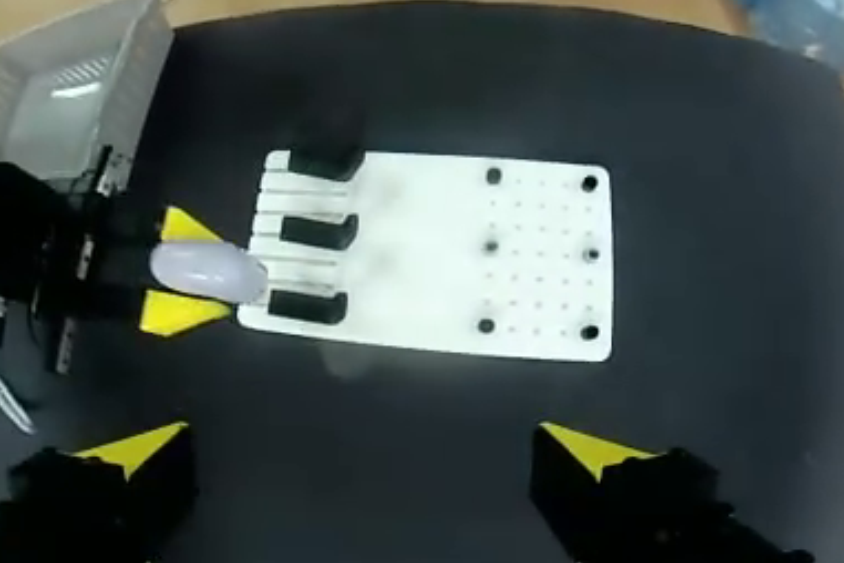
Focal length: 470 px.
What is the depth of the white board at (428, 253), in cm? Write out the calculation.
Real size: about 15.8 cm
Opposite edges: (423, 350), (434, 155)
Size in the image = sqrt((434 - 423)^2 + (350 - 155)^2) = 195 px
Depth = focal length * real size / size in the image = 470 * 15.8 / 195 = 38.1 cm
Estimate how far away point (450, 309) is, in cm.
34.8
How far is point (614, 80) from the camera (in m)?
0.374
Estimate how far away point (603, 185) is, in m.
0.349
